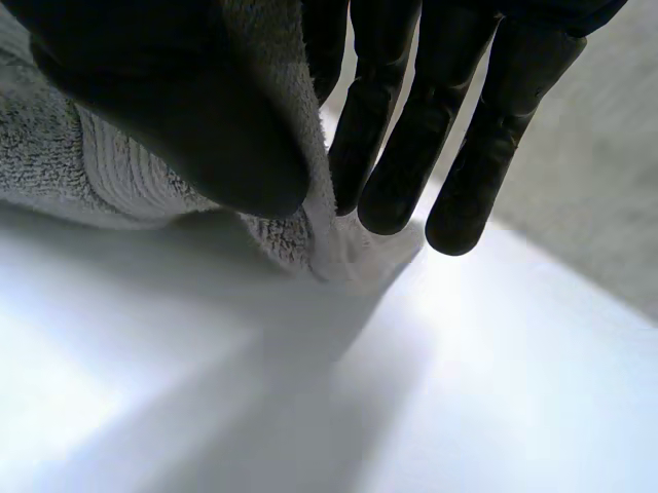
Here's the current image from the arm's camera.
Does point (622, 96) appear deeper in the image than point (582, 455)?
Options: Yes | No
-> Yes
Is the gap between the camera and point (625, 457) smaller than 6 inches?
Options: Yes | No
-> No
Checking: how far is point (555, 454) from point (582, 455)?
Options: 0.5 inches | 0.2 inches | 2.0 inches | 1.0 inches
-> 1.0 inches
Need depth of point (607, 281) from the camera.
Options: 95.9 inches | 46.1 inches | 199.3 inches | 22.2 inches
-> 22.2 inches
